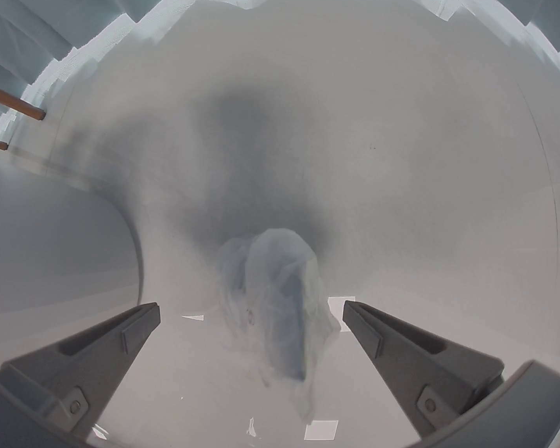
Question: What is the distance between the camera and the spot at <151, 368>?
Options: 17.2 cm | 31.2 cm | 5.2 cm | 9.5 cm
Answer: 17.2 cm

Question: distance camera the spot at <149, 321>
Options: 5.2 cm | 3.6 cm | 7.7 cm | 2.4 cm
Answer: 7.7 cm

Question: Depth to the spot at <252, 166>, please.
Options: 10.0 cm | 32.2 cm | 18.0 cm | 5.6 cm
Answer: 18.0 cm

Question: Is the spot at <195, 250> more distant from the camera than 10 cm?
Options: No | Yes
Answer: Yes

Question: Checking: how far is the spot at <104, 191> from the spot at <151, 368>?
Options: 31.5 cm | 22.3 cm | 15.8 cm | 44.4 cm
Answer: 22.3 cm

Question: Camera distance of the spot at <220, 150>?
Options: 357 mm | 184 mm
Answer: 184 mm

